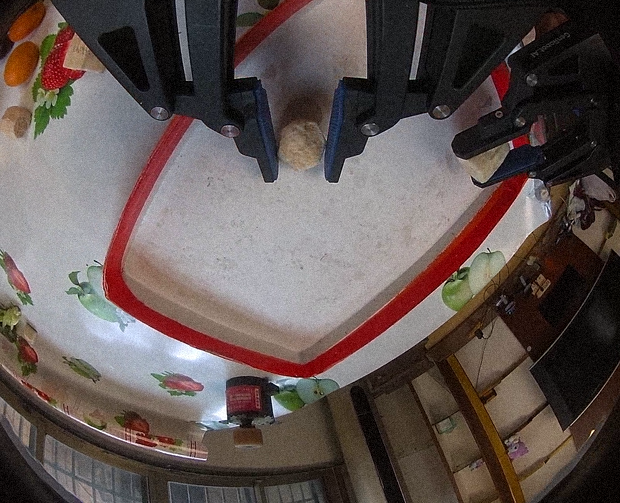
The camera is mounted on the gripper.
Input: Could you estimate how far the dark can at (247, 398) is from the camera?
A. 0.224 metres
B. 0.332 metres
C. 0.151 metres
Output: A. 0.224 metres
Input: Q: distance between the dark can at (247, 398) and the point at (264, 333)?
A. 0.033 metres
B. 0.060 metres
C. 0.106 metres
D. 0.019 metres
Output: C. 0.106 metres
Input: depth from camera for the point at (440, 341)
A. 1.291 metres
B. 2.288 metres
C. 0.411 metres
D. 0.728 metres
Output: A. 1.291 metres
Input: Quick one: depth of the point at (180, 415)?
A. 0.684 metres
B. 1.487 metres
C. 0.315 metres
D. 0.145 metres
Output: C. 0.315 metres
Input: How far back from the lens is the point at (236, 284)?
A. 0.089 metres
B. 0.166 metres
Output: B. 0.166 metres
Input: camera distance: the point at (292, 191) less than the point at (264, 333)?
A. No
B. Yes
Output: B. Yes
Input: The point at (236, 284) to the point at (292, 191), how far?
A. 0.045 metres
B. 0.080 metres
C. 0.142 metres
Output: B. 0.080 metres
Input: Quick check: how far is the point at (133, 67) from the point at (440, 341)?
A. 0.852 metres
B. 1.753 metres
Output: B. 1.753 metres
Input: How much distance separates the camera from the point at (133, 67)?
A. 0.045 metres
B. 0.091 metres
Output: A. 0.045 metres
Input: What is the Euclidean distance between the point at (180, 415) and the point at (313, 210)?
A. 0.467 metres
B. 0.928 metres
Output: A. 0.467 metres
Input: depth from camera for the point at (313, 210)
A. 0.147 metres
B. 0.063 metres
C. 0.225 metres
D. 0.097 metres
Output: A. 0.147 metres
